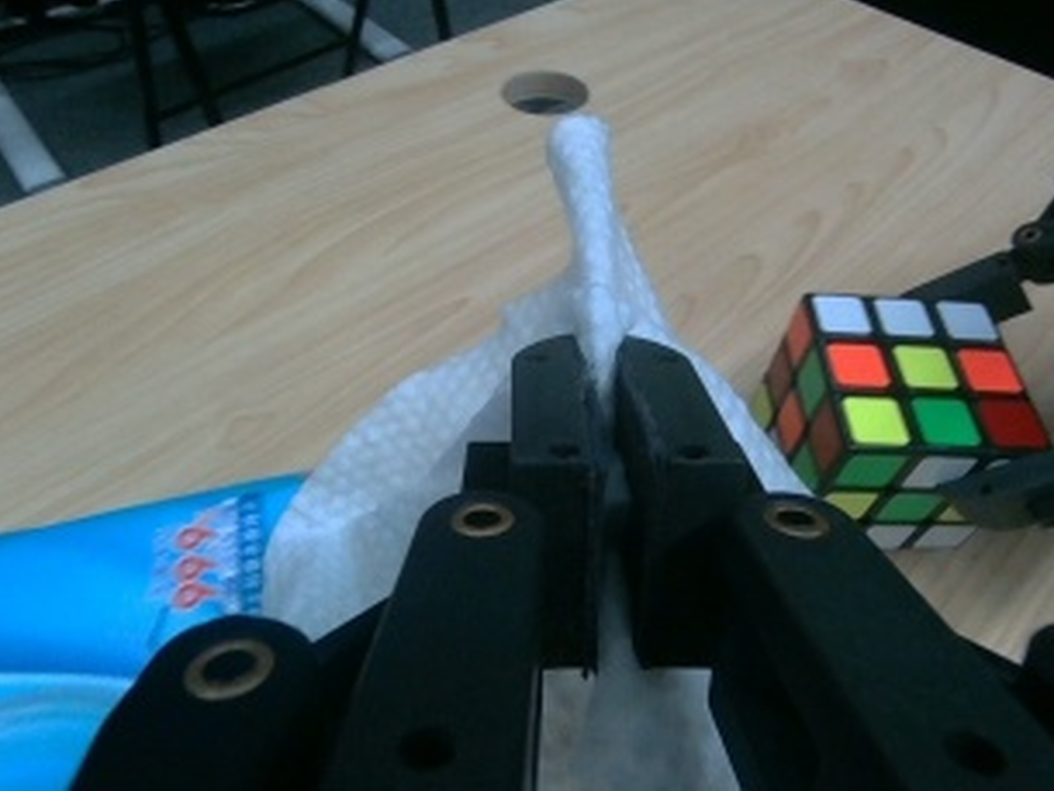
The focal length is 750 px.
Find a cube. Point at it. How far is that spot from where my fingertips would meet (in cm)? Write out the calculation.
Where the fingertips would meet: at (589, 427), depth ≈ 11.4 cm
Cube: at (893, 405), depth ≈ 19.7 cm
Ahead = object depth - fingertip depth = 19.7 - 11.4 = 8.3 cm
Right of the fingertips ≈ 8.7 cm
Down from the fingertips ≈ 0.0 cm
Straight-line distance = √(ahead² + right² + down²) = √(8.3² + 8.7² + 0.0²) = 12.0 cm
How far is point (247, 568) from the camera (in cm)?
16.8
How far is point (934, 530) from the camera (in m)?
0.223
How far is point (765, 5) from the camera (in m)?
0.504
